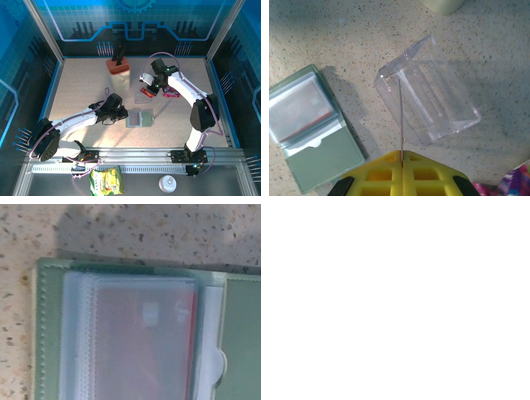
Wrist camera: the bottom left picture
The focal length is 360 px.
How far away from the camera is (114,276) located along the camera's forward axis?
153mm

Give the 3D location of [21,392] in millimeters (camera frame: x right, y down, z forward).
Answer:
(-45, 38, 150)

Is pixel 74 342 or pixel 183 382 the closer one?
pixel 74 342

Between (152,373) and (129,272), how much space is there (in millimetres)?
47

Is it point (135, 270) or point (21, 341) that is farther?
point (135, 270)

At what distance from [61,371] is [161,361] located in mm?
48

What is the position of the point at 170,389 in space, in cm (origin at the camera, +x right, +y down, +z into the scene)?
(1.9, 4.2, 17.3)

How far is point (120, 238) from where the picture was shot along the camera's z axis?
0.166m

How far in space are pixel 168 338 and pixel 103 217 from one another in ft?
0.200

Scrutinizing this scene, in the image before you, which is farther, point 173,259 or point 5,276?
point 173,259

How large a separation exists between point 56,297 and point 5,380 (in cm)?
4.0

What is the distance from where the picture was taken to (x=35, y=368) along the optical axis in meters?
0.143

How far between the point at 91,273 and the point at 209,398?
99mm

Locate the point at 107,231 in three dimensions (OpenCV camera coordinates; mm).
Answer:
(-10, -30, 163)

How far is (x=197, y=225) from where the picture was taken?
0.187m

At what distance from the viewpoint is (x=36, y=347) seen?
0.467 ft

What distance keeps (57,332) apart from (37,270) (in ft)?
0.082

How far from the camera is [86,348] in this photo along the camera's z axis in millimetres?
149

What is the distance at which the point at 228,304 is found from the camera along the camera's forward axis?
19.4 centimetres

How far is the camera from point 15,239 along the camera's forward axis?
144 mm

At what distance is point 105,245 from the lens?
0.163 m
